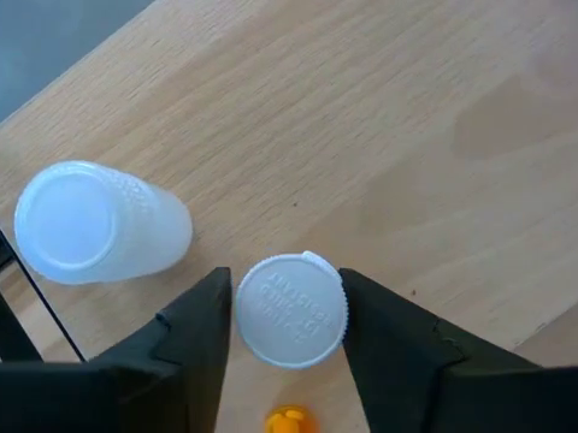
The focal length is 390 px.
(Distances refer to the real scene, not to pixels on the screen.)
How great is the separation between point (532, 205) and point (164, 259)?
5.36 inches

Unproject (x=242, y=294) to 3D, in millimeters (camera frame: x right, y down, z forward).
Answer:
(-11, 18, 92)

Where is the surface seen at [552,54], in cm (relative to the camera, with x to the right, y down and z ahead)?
(9.9, -6.1, 15.5)

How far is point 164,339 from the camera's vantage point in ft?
0.21

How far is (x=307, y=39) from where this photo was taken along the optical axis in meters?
0.16

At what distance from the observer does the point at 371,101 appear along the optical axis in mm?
155

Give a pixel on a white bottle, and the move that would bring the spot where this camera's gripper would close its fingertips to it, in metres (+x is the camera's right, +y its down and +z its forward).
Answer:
(96, 225), offset (-0.048, -0.018, -0.017)

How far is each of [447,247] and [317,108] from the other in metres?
0.07

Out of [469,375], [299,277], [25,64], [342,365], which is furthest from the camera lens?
[25,64]

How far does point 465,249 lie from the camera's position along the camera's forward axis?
150mm

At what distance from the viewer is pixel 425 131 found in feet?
0.51

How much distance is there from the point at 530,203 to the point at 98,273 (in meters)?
0.15

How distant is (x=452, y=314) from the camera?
148 millimetres

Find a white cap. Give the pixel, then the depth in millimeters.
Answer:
[288,309], 92 millimeters

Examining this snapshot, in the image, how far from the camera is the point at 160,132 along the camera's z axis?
0.511 feet

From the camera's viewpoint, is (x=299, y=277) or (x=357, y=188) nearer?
(x=299, y=277)

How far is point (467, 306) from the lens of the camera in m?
0.15

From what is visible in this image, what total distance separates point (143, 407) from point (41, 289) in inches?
5.47

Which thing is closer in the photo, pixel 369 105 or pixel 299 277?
pixel 299 277
